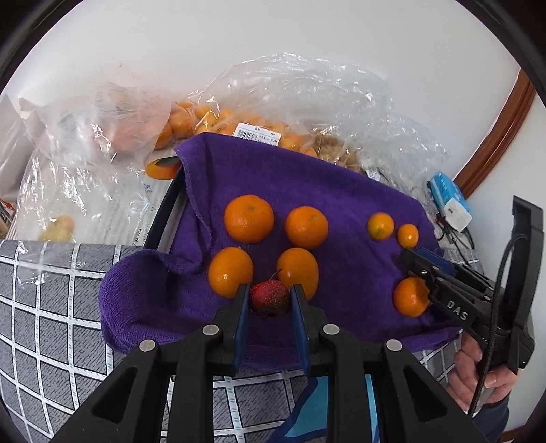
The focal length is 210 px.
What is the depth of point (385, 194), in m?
0.253
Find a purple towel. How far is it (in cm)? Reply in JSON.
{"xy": [341, 191], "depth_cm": 24.7}
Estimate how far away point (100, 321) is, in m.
0.096
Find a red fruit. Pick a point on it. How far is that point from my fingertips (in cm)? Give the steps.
Where the fingertips would meet: at (269, 291), depth ≈ 13.1 cm
Red fruit: at (269, 297), depth ≈ 10.8 cm
Forward = object depth − fingertip depth = 10.8 − 13.1 = -2.3 cm
Right of the fingertips ≈ 0.0 cm
Down from the fingertips ≈ -0.3 cm
Total distance = √(forward² + right² + down²) = √((-2.3)² + 0.0² + (-0.3)²) = 2.3 cm
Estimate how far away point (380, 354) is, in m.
0.064
